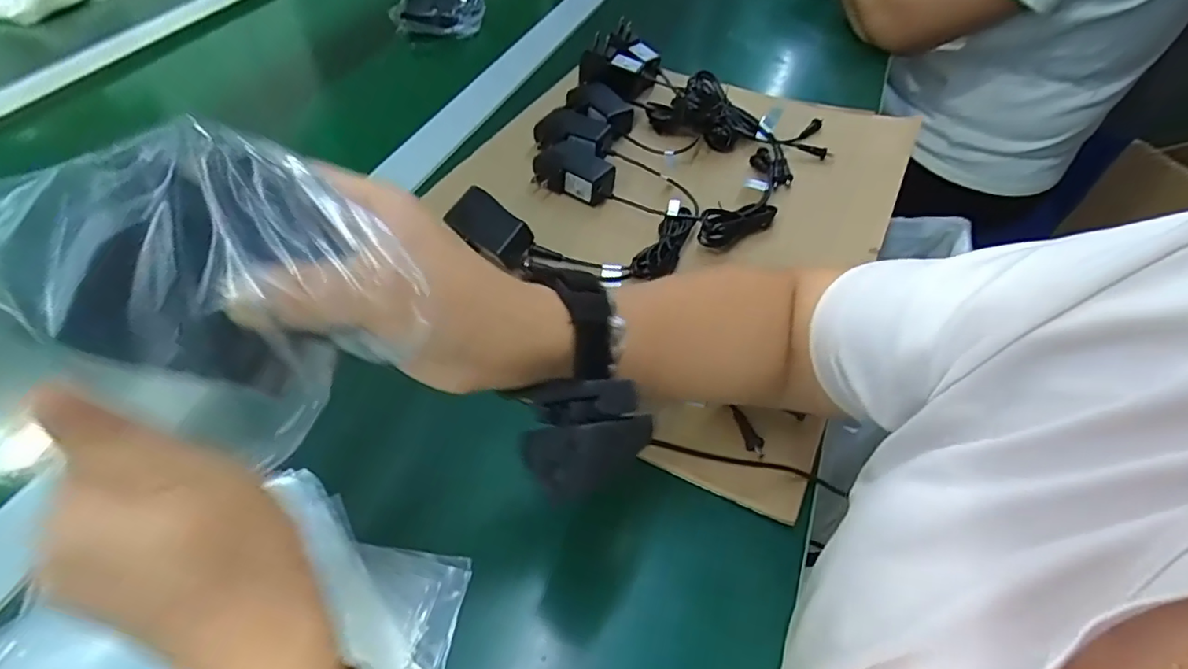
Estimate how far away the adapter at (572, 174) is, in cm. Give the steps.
Edges: (533, 162), (769, 227)
True size: about 22.8 cm
Apparent size = sqrt((769 - 533)^2 + (227 - 162)^2) = 245 px
Focal length: about 580 px
Distance from the camera = focal length * true size / apparent size = 580 * 22.8 / 245 = 54.0 cm
